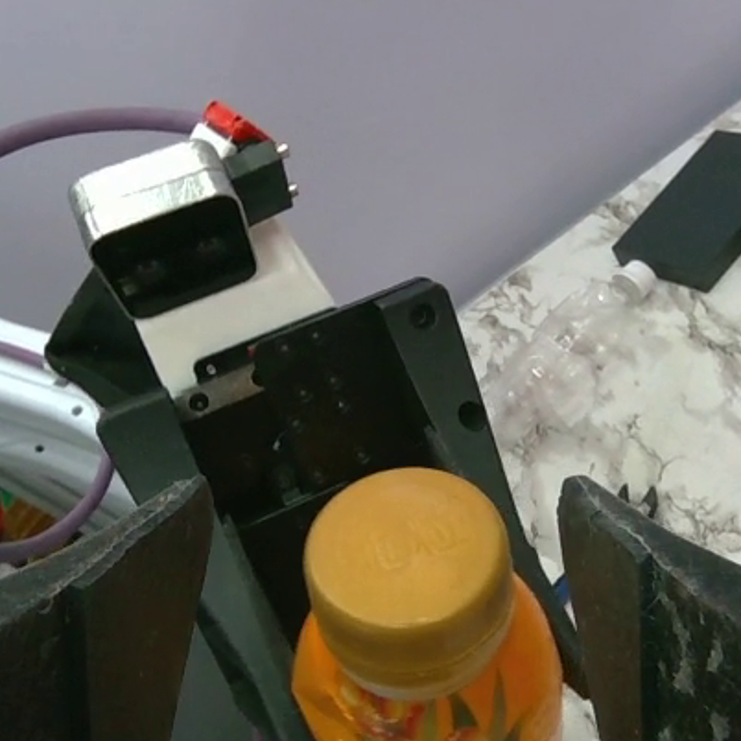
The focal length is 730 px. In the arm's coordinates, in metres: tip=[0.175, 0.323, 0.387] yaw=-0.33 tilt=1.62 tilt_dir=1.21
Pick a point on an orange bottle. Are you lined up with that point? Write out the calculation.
Orange bottle: pixel (428, 670)
Where the gripper would land if lowered straight down: (382, 492)
Gap right in the picture ≈ 0.004 m
Gap up in the picture ≈ -0.034 m
Picture right, in the arm's axes = (cos(yaw), sin(yaw)) = (cos(-0.33), sin(-0.33)) = (0.946, -0.324)
Picture up, in the arm's axes = (-sin(yaw), cos(yaw)) = (0.324, 0.946)
Move = gap right * picture right + gap up * picture up = 0.004 * (0.946, -0.324) + (-0.034) * (0.324, 0.946) = (-0.007, -0.033) m
Target = tip + move = (0.175, 0.323) + (-0.007, -0.033) = (0.168, 0.290) m
Distance to move = sqrt((-0.007)^2 + (-0.033)^2) = 0.034 m
Lined up (within 0.02 m)? 0.034 >= 0.02, so no
